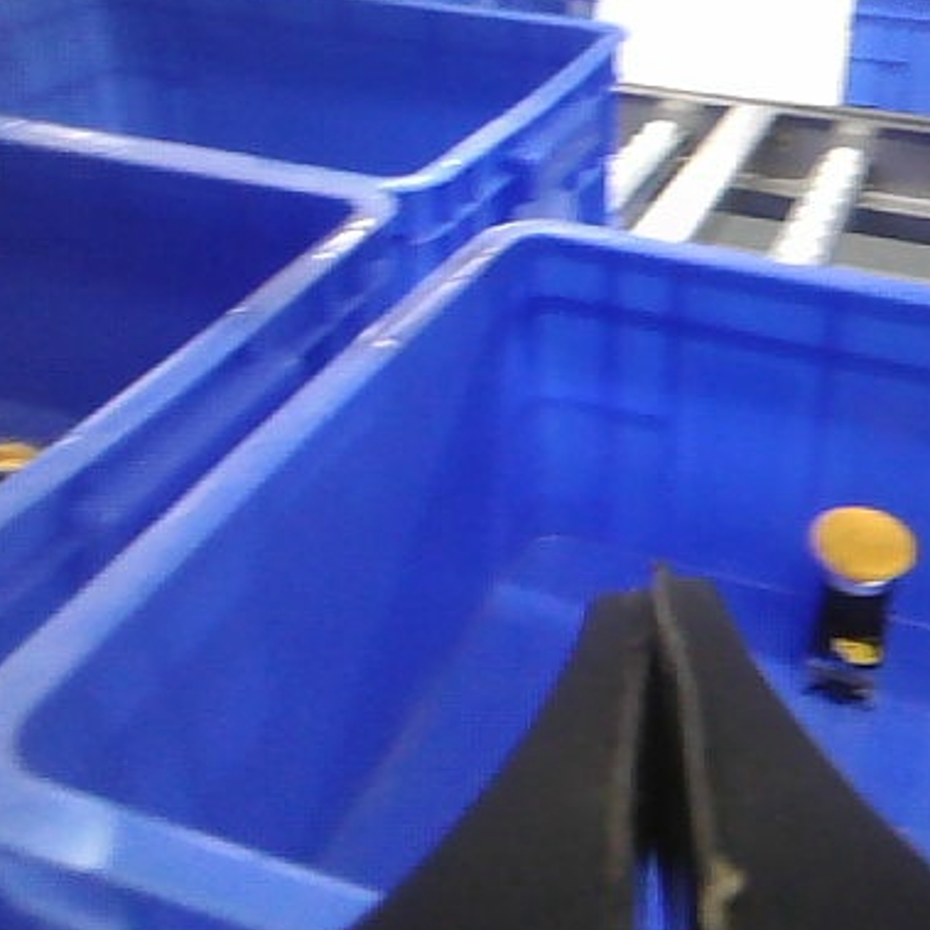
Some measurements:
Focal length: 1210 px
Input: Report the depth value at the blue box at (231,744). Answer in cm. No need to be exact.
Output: Around 35cm.
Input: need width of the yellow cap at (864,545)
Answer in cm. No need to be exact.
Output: Around 4cm.
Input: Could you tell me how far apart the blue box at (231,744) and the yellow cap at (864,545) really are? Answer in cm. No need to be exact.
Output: Around 23cm.
